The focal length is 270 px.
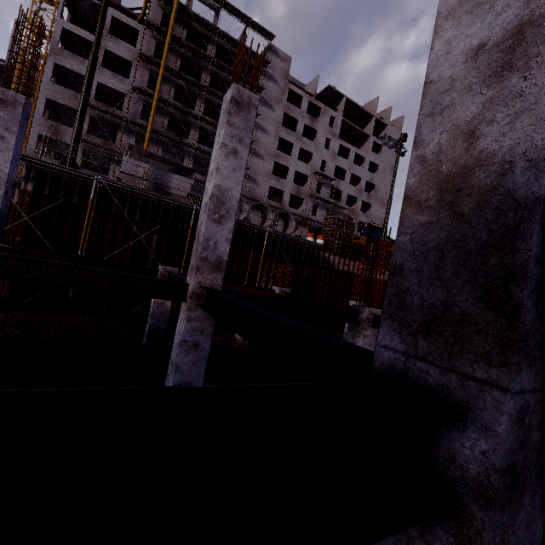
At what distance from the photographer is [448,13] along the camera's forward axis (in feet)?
4.98

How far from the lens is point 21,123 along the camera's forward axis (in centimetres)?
778

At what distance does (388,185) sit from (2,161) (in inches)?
2356

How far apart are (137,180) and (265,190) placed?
28.4 metres

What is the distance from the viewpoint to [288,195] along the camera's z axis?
44.8m

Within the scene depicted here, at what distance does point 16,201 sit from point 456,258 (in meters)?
23.4

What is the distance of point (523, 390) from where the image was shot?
105 centimetres

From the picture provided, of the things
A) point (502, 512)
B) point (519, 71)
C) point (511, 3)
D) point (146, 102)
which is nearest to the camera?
point (502, 512)

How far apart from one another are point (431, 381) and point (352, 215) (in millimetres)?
53875

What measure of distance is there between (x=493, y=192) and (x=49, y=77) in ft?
141

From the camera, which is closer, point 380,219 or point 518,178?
point 518,178

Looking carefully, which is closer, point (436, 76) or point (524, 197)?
point (524, 197)

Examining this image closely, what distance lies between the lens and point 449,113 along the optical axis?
4.61ft

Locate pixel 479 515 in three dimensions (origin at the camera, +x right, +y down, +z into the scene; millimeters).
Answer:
(771, 904, 1013)

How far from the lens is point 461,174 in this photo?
1.29 meters

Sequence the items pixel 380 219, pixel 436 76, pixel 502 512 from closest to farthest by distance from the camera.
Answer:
pixel 502 512, pixel 436 76, pixel 380 219

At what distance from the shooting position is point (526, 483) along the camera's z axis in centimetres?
114

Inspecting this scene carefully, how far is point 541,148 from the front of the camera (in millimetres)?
1056

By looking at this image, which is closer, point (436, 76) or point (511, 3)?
point (511, 3)

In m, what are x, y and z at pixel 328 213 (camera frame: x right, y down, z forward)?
(11.03, -11.71, 53.91)

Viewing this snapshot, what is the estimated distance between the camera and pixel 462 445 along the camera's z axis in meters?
1.10

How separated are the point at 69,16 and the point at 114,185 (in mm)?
38778

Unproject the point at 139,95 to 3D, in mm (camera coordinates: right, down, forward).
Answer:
(-16414, -21763, 33562)
